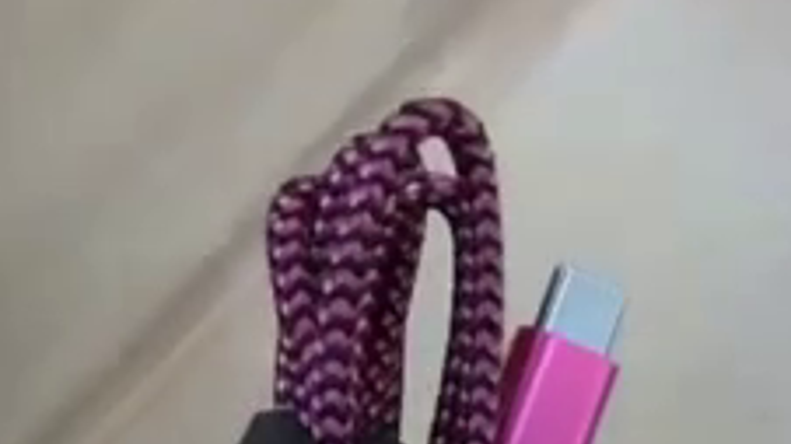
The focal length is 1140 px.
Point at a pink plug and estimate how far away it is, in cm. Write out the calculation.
Location: (547, 396)
Edges: (507, 381), (604, 413)
Apparent size = √((604 − 507)² + (413 − 381)²) = 102 px
Real size ≈ 1.0 cm
Depth = focal length × real size / apparent size = 1140 × 1.0 / 102 = 11.2 cm
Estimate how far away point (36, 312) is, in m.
0.168
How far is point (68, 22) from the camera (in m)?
0.178
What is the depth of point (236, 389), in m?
0.168
